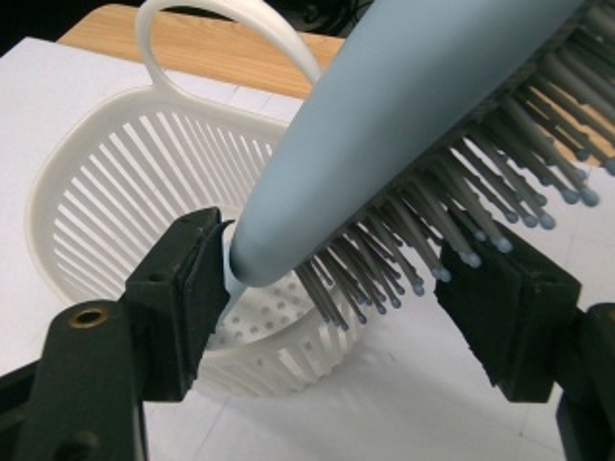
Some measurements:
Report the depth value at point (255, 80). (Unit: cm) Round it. ~35 cm.
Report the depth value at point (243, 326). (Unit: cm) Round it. ~21 cm.
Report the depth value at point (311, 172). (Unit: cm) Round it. ~6 cm.
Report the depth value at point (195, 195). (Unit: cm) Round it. ~23 cm.
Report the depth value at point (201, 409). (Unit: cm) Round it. ~20 cm.
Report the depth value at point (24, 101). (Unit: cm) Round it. ~36 cm.
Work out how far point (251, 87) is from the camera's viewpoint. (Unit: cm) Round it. ~35 cm.
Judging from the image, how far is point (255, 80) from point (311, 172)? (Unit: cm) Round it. ~32 cm.
